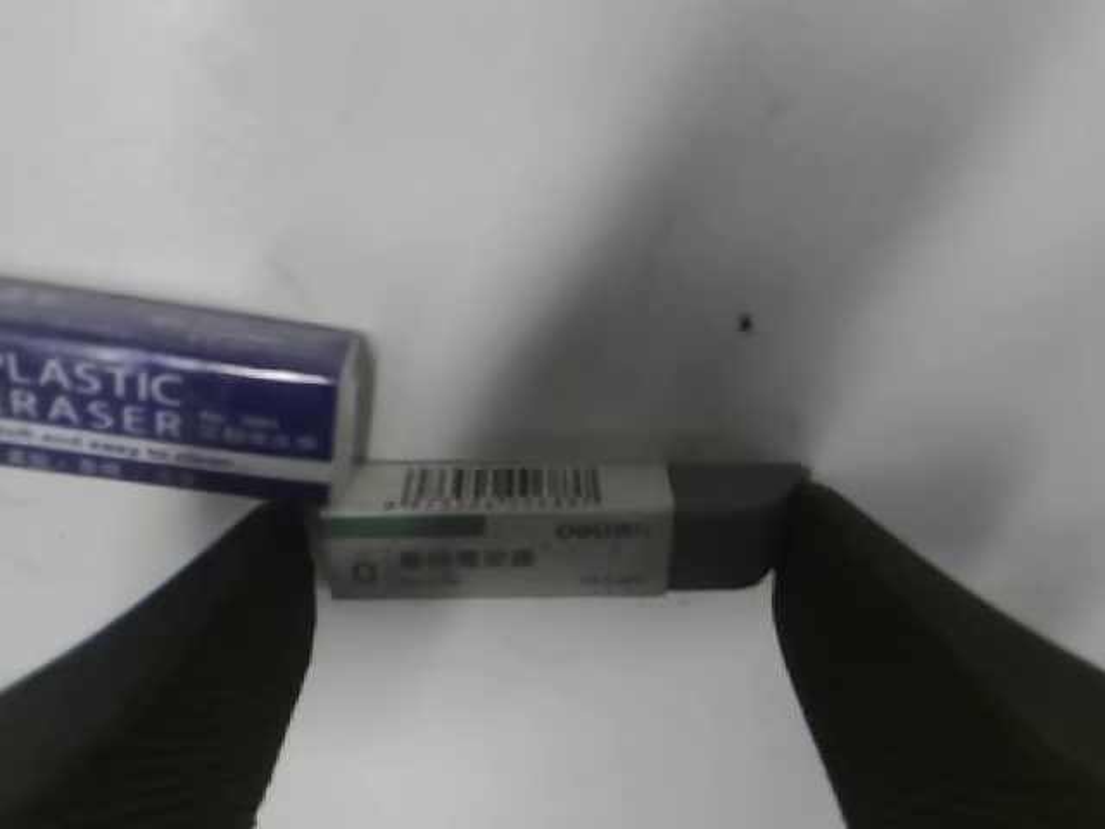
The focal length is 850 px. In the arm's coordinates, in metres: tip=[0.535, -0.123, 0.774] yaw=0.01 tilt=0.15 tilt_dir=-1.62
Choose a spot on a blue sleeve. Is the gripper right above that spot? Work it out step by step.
Blue sleeve: pixel (175, 406)
Going straight down, the gripper lands at: (547, 560)
Offset right in the image ≈ -0.044 m
Offset up in the image ≈ 0.030 m
Image right, in the arm's axes = (cos(yaw), sin(yaw)) = (cos(0.01), sin(0.01)) = (1.000, 0.010)
Image up, in the arm's axes = (-sin(yaw), cos(yaw)) = (-0.010, 1.000)
Move = offset right × image right + offset up × image up = -0.044 × (1.000, 0.010) + 0.030 × (-0.010, 1.000) = (-0.044, 0.030) m
Goal = tip + move = (0.535, -0.123) + (-0.044, 0.030) = (0.491, -0.093) m
Distance to move = √((-0.044)² + 0.030²) = 0.053 m
Lined up (within 0.02 m)? 0.053 ≥ 0.02, so no
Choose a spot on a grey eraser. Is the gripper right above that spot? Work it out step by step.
Grey eraser: pixel (553, 527)
Going straight down, the gripper lands at: (547, 560)
Offset right in the image ≈ 0.001 m
Offset up in the image ≈ 0.010 m
Image right, in the arm's axes = (cos(yaw), sin(yaw)) = (cos(0.01), sin(0.01)) = (1.000, 0.010)
Image up, in the arm's axes = (-sin(yaw), cos(yaw)) = (-0.010, 1.000)
Move = offset right × image right + offset up × image up = 0.001 × (1.000, 0.010) + 0.010 × (-0.010, 1.000) = (0.001, 0.010) m
Goal = tip + move = (0.535, -0.123) + (0.001, 0.010) = (0.536, -0.113) m
Distance to move = √(0.001² + 0.010²) = 0.010 m
Lined up (within 0.02 m)? 0.010 < 0.02, so yes
